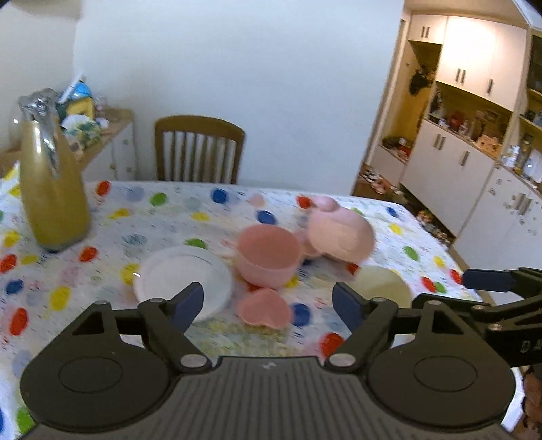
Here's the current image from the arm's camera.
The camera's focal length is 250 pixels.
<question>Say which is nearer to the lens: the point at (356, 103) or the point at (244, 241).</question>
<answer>the point at (244, 241)</answer>
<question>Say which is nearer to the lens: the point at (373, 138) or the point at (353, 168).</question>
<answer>the point at (353, 168)</answer>
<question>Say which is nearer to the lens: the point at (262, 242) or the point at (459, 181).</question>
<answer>the point at (262, 242)</answer>
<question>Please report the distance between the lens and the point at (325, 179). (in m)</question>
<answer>about 1.48 m</answer>
